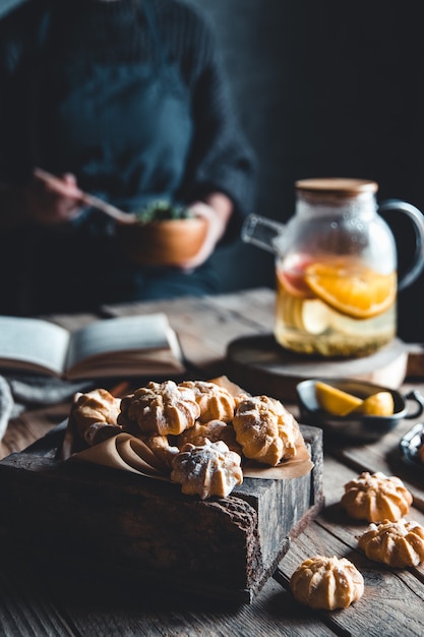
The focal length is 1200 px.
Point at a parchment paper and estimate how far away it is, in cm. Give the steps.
Location: (149, 468)
Edges: (62, 450), (310, 458)
Apparent size = √((310 − 62)² + (458 − 450)²) = 248 px
Real size ≈ 20.1 cm
Depth = focal length × real size / apparent size = 1200 × 20.1 / 248 = 97.3 cm
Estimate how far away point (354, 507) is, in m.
1.053
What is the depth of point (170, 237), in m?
1.610
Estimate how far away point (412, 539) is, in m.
0.996
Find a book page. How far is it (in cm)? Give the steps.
Location: (122, 338)
Edges: (68, 348), (173, 331)
Apparent size = √((173 − 68)² + (348 − 331)²) = 106 px
Real size ≈ 12.2 cm
Depth = focal length × real size / apparent size = 1200 × 12.2 / 106 = 138.1 cm
